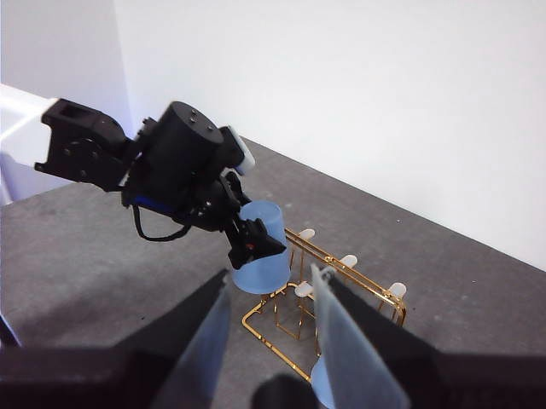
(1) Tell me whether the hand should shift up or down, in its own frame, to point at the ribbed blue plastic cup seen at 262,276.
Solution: down
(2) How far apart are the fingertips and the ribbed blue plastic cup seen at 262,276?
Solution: about 0.366 metres
